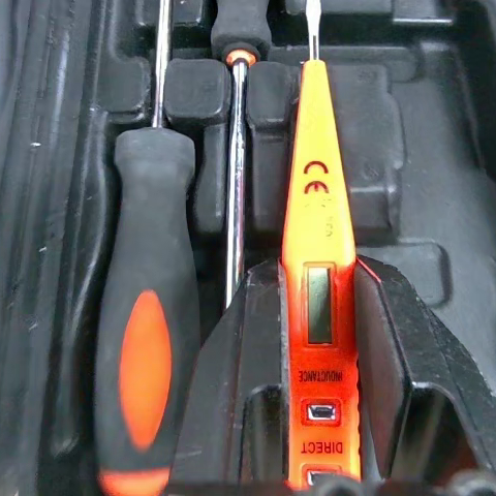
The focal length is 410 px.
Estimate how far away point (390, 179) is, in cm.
10.6
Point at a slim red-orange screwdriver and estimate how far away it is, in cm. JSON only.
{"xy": [310, 207], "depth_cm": 9.4}
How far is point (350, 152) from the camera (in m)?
0.108
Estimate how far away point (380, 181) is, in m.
0.106
